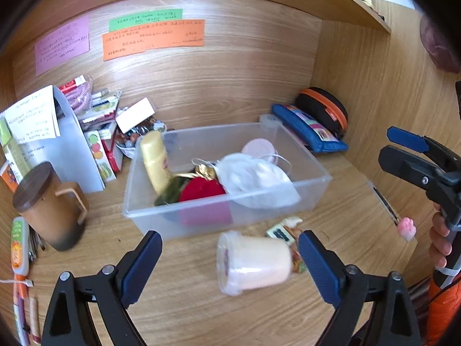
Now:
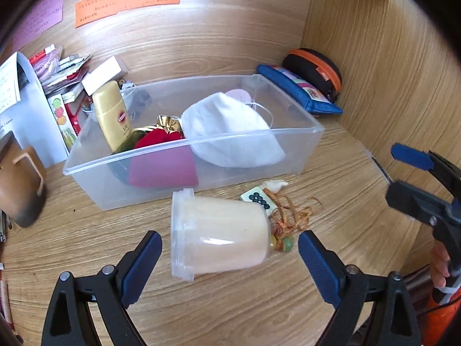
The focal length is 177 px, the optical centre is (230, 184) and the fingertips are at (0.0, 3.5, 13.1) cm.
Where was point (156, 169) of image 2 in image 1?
[204, 215]
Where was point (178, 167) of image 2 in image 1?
[219, 211]
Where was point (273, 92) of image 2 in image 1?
[290, 140]
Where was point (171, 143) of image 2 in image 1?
[217, 197]
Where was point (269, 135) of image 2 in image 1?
[290, 187]
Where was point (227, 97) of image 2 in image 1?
[263, 164]
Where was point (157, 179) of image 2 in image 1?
[202, 221]
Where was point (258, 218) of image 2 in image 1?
[283, 251]
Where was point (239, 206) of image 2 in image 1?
[269, 242]
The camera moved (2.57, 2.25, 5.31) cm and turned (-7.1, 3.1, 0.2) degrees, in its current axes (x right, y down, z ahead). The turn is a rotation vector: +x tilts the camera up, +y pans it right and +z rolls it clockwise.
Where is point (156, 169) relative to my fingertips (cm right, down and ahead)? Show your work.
In image 1: (204, 215)
Lens distortion: too large to triangulate
Depth: about 14.5 cm
Right of the camera: about -6.4 cm
Down from the camera: about -1.2 cm
From the fingertips = (right, down, depth) - fingertips = (-6.4, -1.2, 14.5) - (0.0, 3.5, 13.1) = (-6.4, -4.7, 1.4) cm
Between the fingers? no
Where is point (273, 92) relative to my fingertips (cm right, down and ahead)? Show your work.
In image 1: (290, 140)
Lens distortion: too large to triangulate
Depth: about 22.9 cm
Right of the camera: about 6.3 cm
Down from the camera: about -13.3 cm
From the fingertips = (right, down, depth) - fingertips = (6.3, -13.3, 22.9) - (0.0, 3.5, 13.1) = (6.3, -16.8, 9.8) cm
Between the fingers? no
